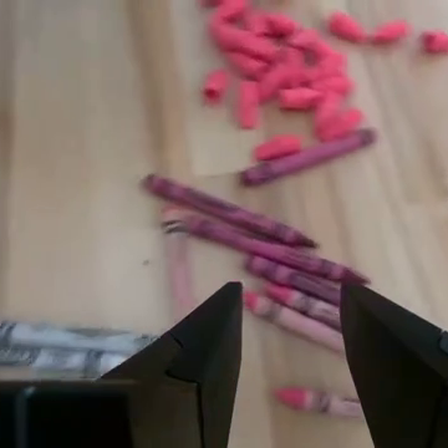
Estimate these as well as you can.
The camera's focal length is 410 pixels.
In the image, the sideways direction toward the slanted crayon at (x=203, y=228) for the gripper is left.
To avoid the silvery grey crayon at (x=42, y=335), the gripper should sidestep right.
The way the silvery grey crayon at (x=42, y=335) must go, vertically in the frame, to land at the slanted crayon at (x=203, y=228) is up.
